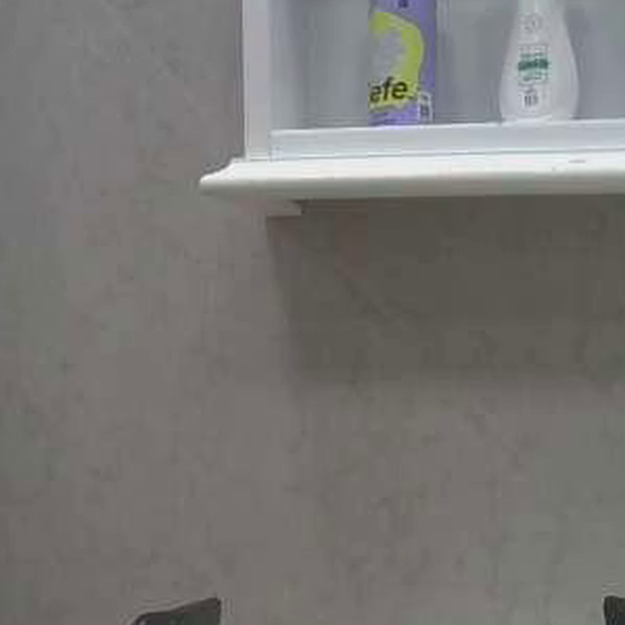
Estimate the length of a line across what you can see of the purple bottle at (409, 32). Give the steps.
Real size ≈ 4.1 cm
Endpoints: (373, 32), (435, 32)
Size in pixels = 435 − 373 = 62 px
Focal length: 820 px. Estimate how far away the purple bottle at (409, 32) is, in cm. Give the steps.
Depth = focal length × real size / size in pixels = 820 × 4.1 / 62 = 54.2 cm
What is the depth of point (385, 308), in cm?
61.4
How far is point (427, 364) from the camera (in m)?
0.615
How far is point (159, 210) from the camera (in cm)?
63.4
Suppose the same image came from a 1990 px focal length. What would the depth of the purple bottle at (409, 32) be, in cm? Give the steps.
Depth = focal length × real size / size in pixels = 1990 × 4.1 / 62 = 131.6 cm
